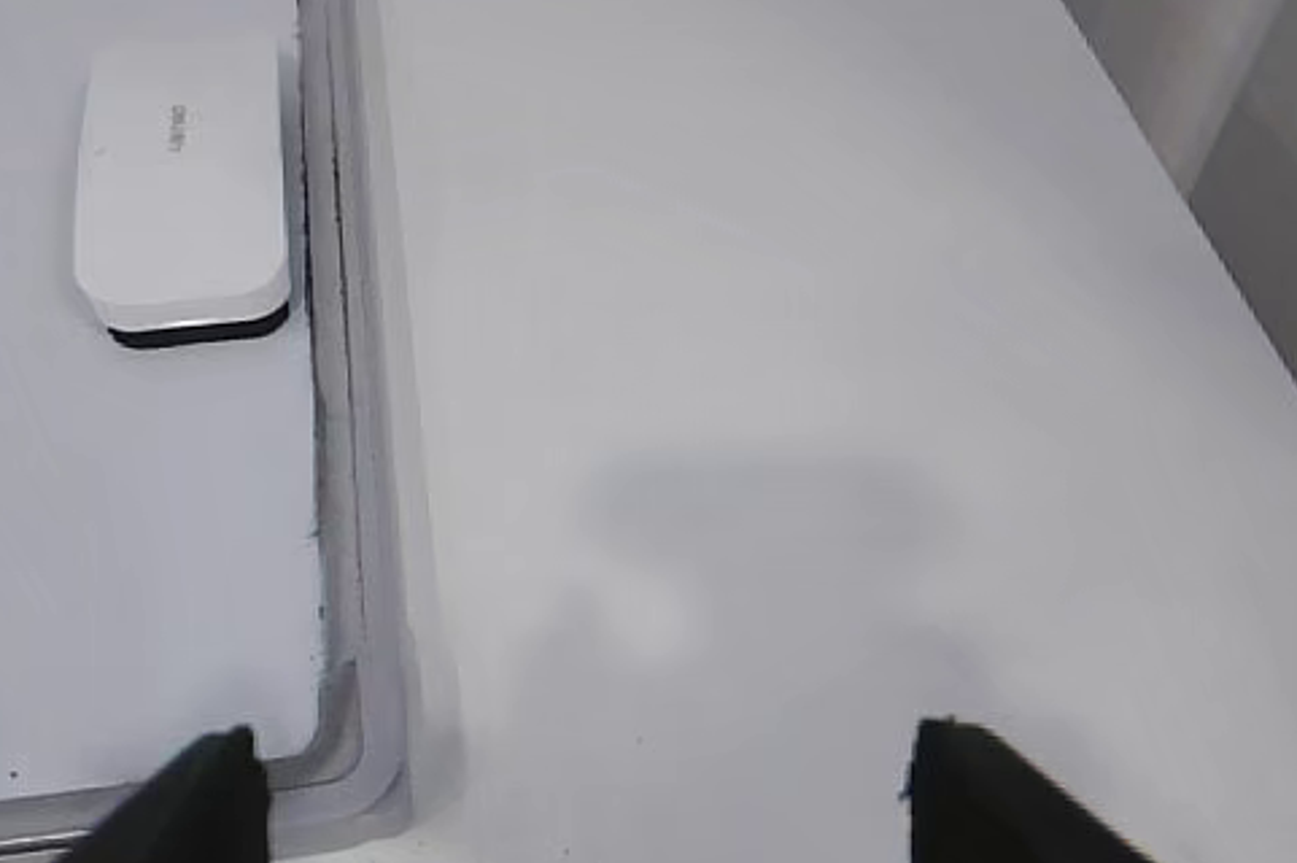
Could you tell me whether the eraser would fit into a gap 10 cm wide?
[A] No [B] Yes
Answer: B
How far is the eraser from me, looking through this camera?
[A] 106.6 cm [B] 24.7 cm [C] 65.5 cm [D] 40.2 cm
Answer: D
